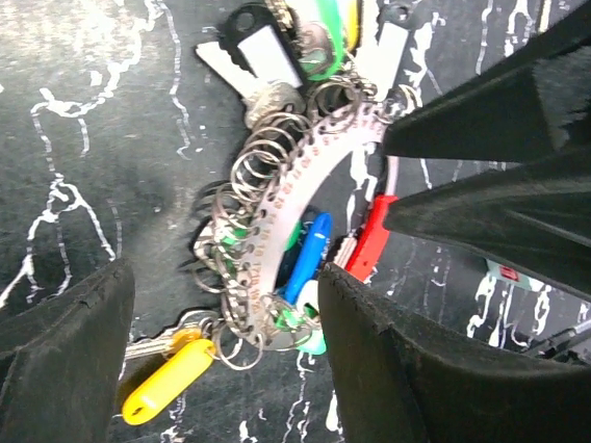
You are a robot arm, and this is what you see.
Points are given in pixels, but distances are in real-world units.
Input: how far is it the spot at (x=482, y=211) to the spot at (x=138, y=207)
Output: 4.7 inches
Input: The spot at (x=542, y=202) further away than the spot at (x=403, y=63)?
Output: no
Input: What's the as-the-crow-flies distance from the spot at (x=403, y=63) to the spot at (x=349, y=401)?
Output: 7.3 inches
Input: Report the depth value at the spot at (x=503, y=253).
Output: 6.4 inches
